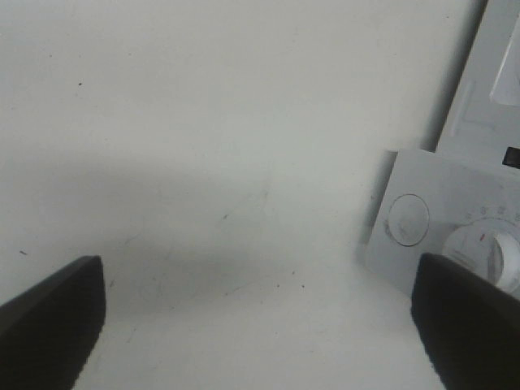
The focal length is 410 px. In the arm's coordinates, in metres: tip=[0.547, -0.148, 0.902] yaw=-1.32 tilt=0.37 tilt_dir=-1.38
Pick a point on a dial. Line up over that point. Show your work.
Dial: pixel (495, 254)
Spot straight below the gripper: (168, 145)
Gap right in the picture ≈ 0.140 m
Gap up in the picture ≈ -0.038 m
Picture right, in the arm's axes = (cos(yaw), sin(yaw)) = (cos(-1.32), sin(-1.32)) = (0.248, -0.969)
Picture up, in the arm's axes = (-sin(yaw), cos(yaw)) = (0.969, 0.248)
Move = gap right × picture right + gap up × picture up = 0.140 × (0.248, -0.969) + (-0.038) × (0.969, 0.248) = (-0.002, -0.145) m
Target = tip + move = (0.547, -0.148) + (-0.002, -0.145) = (0.545, -0.293) m
Distance to move = √((-0.002)² + (-0.145)²) = 0.145 m
Lined up before the move (within 0.02 m)? 0.145 ≥ 0.02, so no
